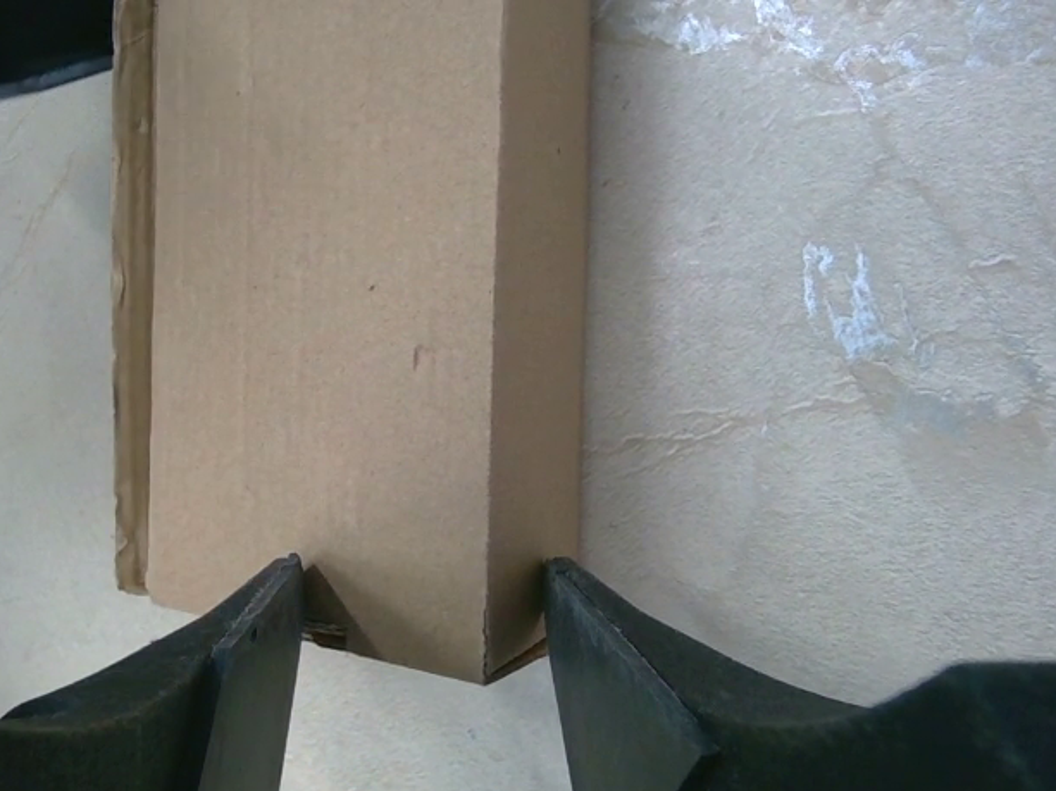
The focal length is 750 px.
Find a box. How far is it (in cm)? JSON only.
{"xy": [354, 205], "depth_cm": 14.4}
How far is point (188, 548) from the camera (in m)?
0.17
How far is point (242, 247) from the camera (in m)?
0.16
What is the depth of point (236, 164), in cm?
16.0
